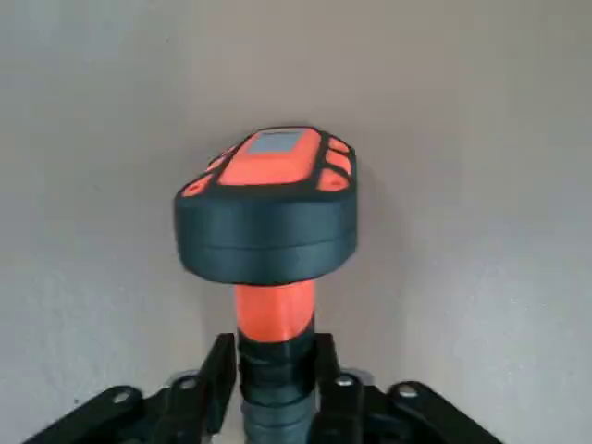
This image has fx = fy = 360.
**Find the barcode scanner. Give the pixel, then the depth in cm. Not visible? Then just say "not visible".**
(269, 217), 10.4 centimeters

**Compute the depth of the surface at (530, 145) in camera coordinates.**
Approximately 18.3 centimeters.

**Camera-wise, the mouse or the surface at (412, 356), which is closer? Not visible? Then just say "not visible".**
not visible

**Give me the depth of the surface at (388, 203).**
About 19.0 centimeters from the camera.

